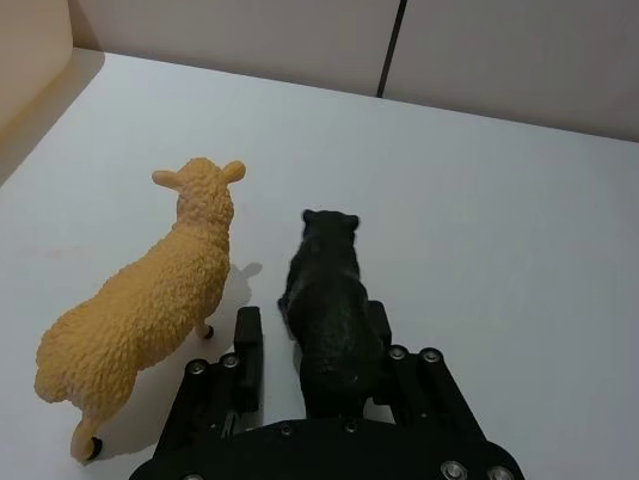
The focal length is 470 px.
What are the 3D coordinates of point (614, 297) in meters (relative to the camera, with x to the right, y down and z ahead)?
(0.143, 0.028, 0.234)

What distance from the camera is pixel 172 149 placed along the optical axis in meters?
0.258

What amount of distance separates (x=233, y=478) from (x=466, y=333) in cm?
13.2

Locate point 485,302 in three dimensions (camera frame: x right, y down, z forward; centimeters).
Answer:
(7.6, 2.9, 21.9)

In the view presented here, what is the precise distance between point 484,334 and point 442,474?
0.112m

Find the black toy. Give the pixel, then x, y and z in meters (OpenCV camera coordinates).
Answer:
[325,287], at (0.002, 0.015, 0.153)

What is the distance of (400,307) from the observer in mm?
210

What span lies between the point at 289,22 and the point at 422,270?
0.613ft

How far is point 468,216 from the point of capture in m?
0.260

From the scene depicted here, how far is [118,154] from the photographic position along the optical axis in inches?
9.75

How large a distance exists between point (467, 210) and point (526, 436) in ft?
0.404

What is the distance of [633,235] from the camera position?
26.8 cm

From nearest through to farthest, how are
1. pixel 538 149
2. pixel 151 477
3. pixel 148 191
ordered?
1. pixel 151 477
2. pixel 148 191
3. pixel 538 149

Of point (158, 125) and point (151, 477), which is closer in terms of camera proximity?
point (151, 477)

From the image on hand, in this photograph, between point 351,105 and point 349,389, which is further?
point 351,105

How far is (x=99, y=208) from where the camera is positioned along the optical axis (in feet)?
0.719

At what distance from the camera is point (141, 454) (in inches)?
5.90

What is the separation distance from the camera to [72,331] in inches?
4.65
